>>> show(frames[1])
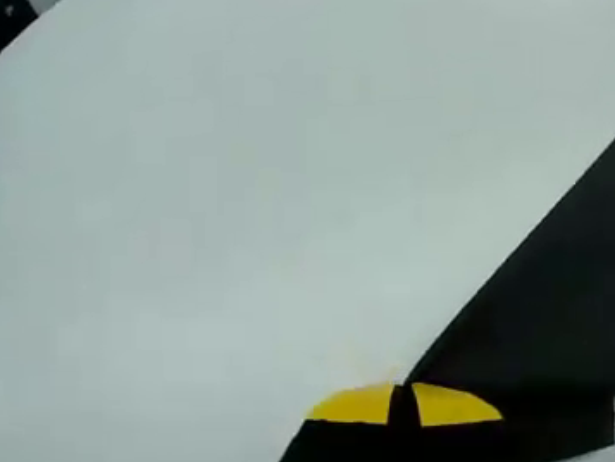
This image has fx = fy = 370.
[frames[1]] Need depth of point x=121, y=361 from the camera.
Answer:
0.15 m
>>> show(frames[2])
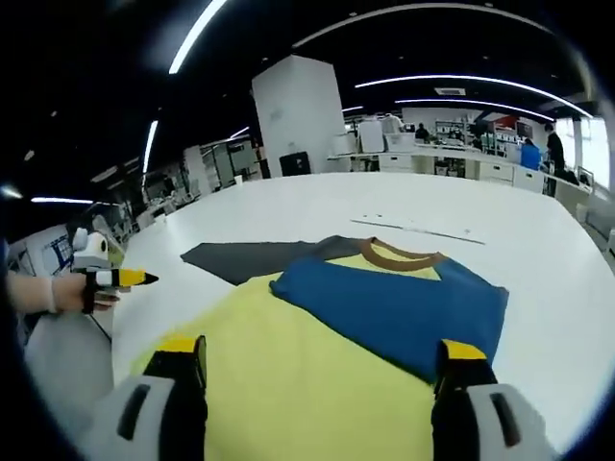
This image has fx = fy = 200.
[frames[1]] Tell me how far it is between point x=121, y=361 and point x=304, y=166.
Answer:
0.13 m
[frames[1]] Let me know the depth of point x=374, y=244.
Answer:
0.15 m
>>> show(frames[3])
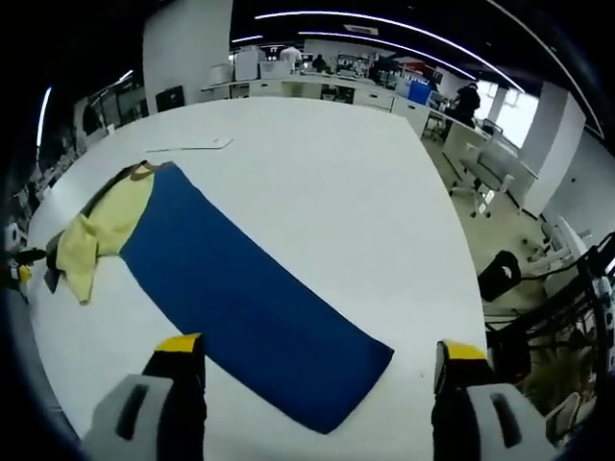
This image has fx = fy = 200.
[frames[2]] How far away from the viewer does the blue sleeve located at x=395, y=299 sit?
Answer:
0.21 m
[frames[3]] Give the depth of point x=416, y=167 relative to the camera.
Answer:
0.35 m
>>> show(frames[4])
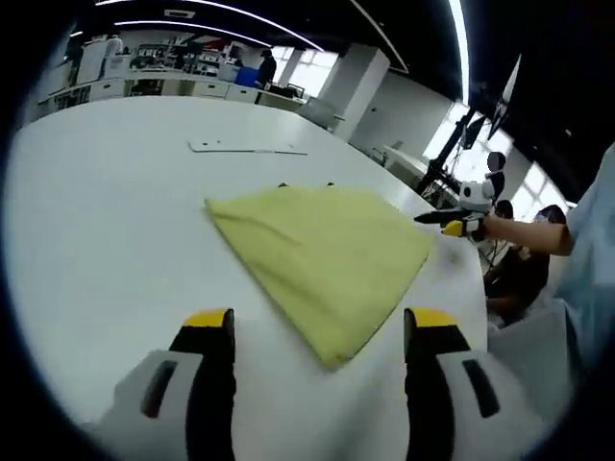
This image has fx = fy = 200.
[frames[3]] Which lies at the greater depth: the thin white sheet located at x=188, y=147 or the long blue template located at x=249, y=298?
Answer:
the thin white sheet
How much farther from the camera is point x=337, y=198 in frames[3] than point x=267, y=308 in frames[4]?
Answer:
0.11 m
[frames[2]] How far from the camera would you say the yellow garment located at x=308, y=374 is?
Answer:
0.16 m
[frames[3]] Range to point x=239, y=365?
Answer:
0.12 m
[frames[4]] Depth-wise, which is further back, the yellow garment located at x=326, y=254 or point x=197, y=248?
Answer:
the yellow garment located at x=326, y=254
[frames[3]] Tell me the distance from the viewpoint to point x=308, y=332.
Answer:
0.15 m
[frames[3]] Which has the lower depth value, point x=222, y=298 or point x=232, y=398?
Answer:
point x=232, y=398
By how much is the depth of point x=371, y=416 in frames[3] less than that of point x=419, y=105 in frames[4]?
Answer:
3.68 m
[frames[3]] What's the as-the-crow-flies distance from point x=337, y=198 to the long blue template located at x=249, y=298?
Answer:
0.16 m
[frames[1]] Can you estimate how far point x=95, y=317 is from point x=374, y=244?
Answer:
0.15 m
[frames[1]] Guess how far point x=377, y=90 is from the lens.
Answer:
0.18 m
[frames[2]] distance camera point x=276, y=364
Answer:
0.17 m
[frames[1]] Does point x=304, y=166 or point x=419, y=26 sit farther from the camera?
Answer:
point x=419, y=26
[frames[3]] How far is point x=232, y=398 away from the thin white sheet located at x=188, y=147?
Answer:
0.48 m
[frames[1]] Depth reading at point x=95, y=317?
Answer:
0.17 m
